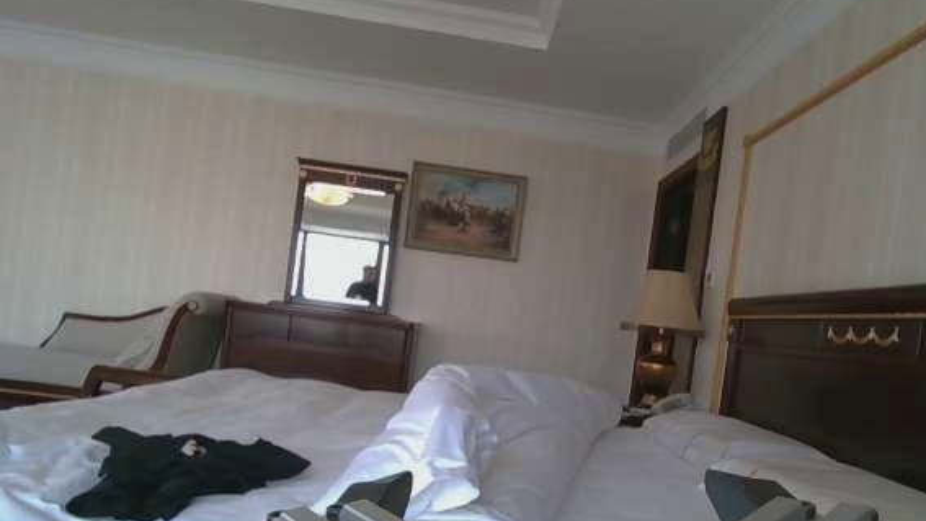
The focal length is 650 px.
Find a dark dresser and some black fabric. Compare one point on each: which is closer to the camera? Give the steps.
Dark dresser: at (284, 340), depth ≈ 392.1 cm
Black fabric: at (151, 479), depth ≈ 99.4 cm
Comparison: 99.4 < 392.1
Answer: black fabric
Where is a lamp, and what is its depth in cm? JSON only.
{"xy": [665, 302], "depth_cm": 321.2}
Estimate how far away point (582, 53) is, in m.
3.55
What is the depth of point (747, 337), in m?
2.71
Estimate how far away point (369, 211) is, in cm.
435.7
